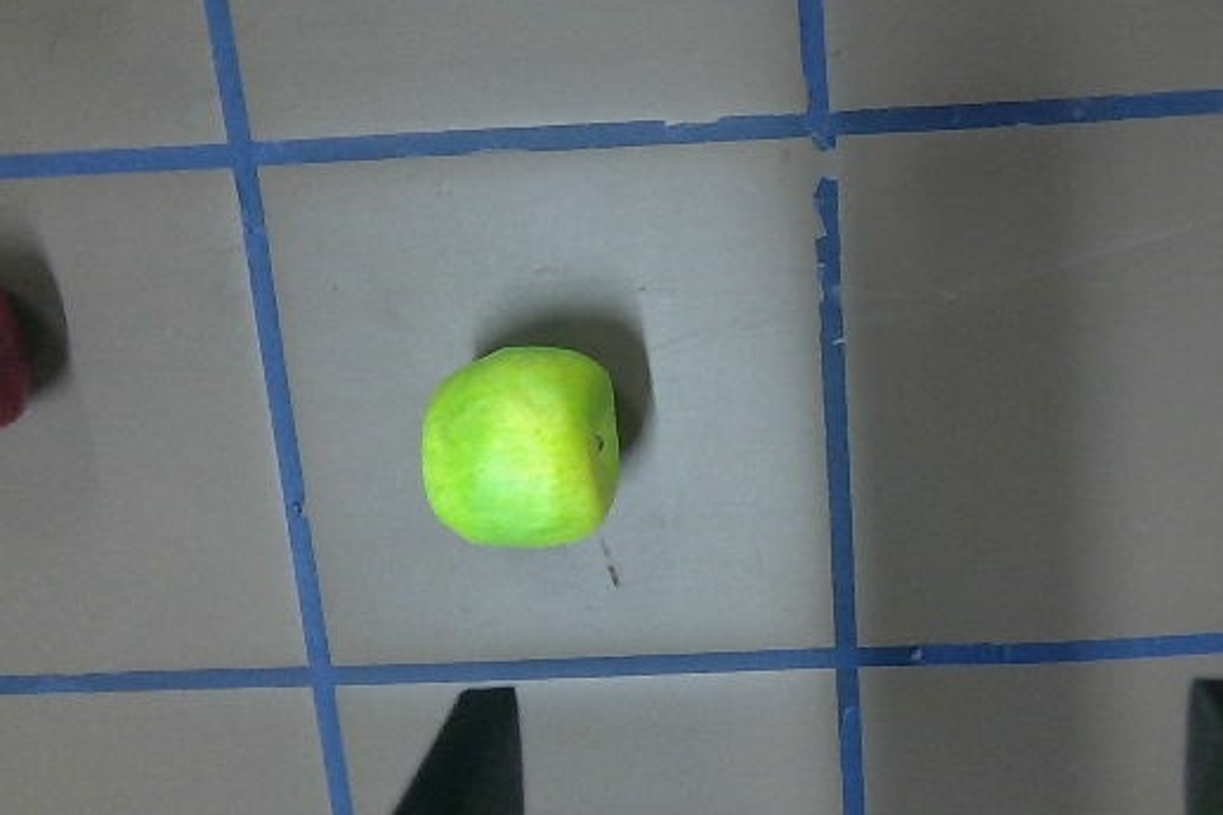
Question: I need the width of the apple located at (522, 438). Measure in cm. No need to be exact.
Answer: I'd say 7 centimeters.

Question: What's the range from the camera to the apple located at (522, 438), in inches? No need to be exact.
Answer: 16 inches from the camera.

